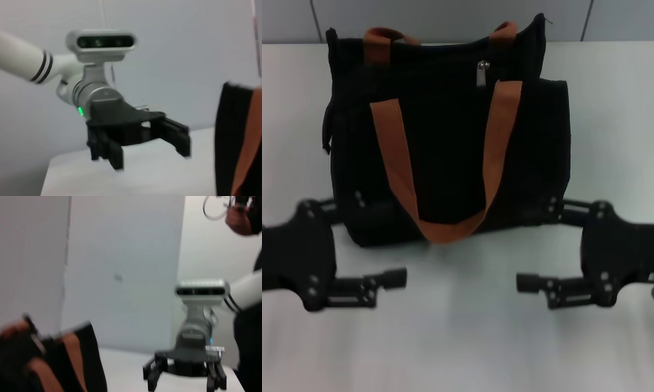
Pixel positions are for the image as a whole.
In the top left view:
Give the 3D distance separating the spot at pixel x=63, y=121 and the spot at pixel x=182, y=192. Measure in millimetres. About 405 mm.
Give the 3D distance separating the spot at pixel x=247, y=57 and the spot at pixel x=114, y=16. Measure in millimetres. About 374 mm.
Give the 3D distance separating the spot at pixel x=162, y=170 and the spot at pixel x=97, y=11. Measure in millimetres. About 422 mm.
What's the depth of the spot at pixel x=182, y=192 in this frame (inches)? About 20.8 in.
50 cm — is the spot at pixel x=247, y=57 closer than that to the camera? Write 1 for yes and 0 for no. 0
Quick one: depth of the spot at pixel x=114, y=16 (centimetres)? About 80.2 cm.
